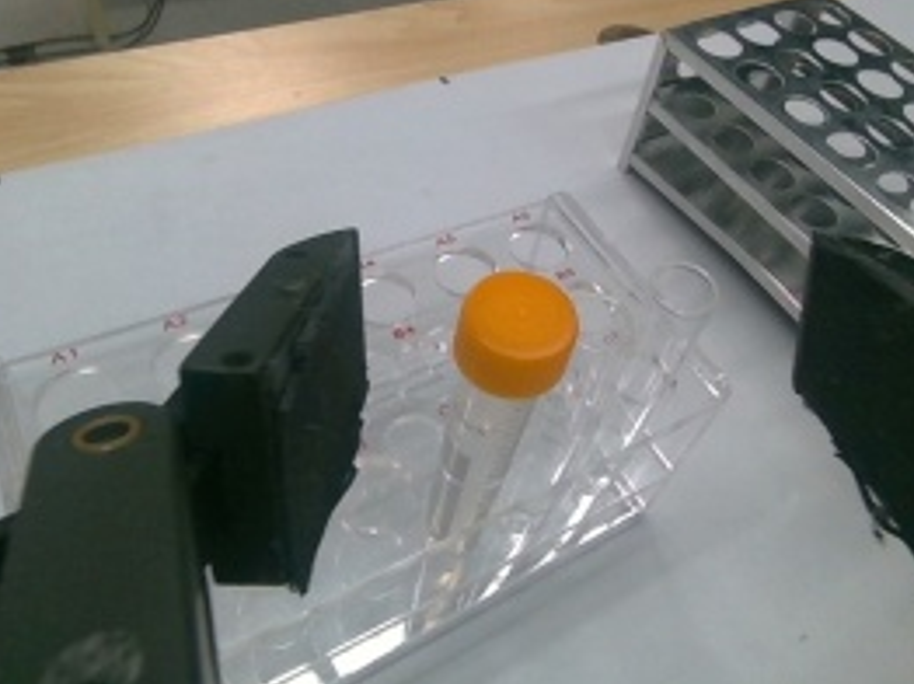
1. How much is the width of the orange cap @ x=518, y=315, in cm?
approx. 2.0 centimetres
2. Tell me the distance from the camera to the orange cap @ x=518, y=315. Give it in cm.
approx. 13.0 centimetres
